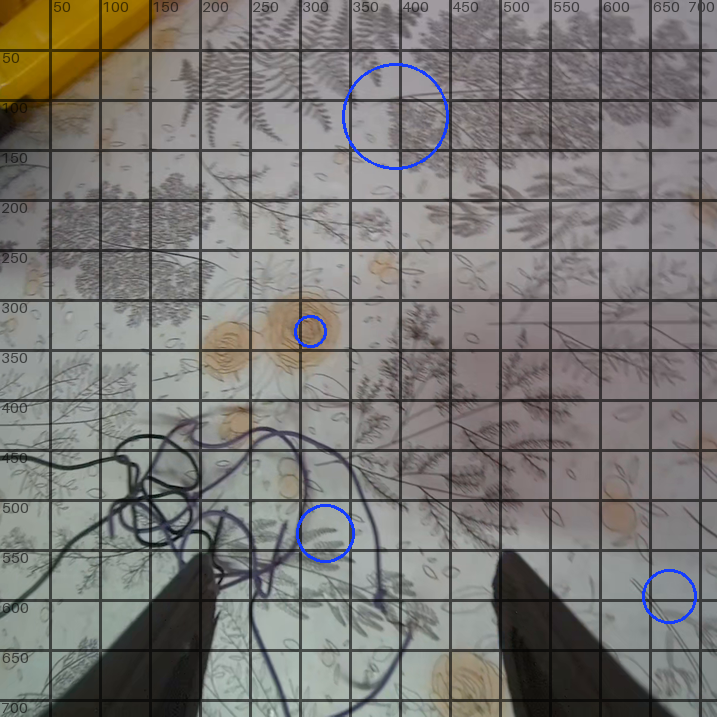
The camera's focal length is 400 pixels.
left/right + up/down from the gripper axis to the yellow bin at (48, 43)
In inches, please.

Shift 7.1 inches left and 5.2 inches up.

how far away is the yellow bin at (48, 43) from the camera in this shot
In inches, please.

It's roughly 9.5 inches from the lens.

